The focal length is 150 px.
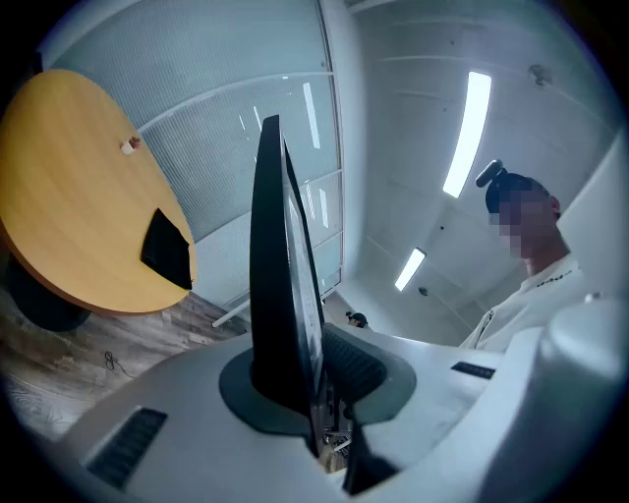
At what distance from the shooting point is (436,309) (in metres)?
2.969

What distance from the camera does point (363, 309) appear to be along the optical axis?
3975 mm

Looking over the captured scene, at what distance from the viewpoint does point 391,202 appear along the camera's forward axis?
269.8 centimetres

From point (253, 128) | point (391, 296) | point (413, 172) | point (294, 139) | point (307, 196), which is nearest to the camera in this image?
point (253, 128)

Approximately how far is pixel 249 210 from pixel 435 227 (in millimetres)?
3015

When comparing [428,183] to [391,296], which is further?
[391,296]

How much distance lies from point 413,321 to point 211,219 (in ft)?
16.116

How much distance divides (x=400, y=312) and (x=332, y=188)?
3.874 m

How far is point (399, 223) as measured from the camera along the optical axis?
2803 millimetres

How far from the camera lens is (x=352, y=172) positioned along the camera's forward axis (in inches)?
77.62

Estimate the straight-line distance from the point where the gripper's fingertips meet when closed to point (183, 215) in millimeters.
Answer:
1090

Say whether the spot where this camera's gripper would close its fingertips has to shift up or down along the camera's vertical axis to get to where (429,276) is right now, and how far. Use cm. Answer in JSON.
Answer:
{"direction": "down", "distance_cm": 48.5}

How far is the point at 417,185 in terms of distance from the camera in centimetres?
212.5

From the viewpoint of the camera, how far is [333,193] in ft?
6.644

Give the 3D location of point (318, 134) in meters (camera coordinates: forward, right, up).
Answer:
(1.359, 0.066, 1.283)

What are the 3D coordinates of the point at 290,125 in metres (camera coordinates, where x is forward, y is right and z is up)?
(1.155, -0.213, 1.216)

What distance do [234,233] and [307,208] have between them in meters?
0.965

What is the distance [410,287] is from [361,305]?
150.9cm

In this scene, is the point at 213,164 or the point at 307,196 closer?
the point at 213,164

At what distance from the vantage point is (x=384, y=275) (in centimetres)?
386.9

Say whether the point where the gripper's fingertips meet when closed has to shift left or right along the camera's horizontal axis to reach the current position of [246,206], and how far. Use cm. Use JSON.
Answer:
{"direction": "left", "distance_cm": 70.6}

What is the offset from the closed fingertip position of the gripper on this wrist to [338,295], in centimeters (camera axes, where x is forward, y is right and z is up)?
(433.3, 78.4, -126.8)

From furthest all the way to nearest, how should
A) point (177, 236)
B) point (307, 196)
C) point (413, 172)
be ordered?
1. point (413, 172)
2. point (307, 196)
3. point (177, 236)

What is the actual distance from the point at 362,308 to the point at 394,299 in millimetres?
971

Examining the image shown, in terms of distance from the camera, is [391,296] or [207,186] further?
[391,296]

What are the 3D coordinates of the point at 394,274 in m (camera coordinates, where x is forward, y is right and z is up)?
(3.561, 2.123, -0.577)

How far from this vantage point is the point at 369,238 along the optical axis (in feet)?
11.536
